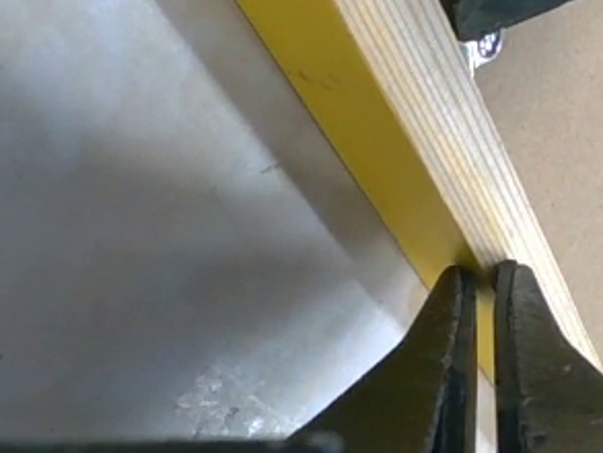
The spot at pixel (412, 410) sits 8.6 centimeters from the camera.
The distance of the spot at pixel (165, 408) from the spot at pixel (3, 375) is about 2.5 centimeters.
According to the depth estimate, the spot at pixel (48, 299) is 11.2 centimeters from the camera.
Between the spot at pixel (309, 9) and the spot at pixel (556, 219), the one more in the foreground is the spot at pixel (309, 9).
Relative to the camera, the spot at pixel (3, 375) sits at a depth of 11.1 centimeters.
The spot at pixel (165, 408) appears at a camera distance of 13.0 centimeters.
